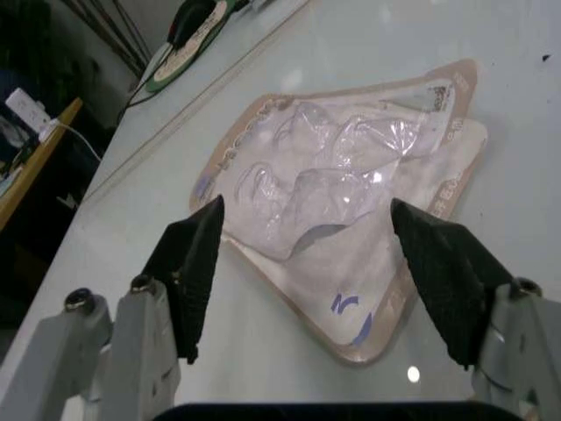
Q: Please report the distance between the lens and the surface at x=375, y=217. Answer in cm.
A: Approx. 13.7 centimetres.
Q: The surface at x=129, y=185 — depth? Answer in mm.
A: Approx. 345 millimetres.
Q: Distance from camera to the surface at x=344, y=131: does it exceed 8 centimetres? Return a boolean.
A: True
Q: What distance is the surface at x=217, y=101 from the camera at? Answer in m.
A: Approx. 0.321 metres.
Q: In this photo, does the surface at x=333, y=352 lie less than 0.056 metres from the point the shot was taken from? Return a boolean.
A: False
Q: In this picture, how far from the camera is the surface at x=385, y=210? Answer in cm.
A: Approx. 13.7 centimetres.
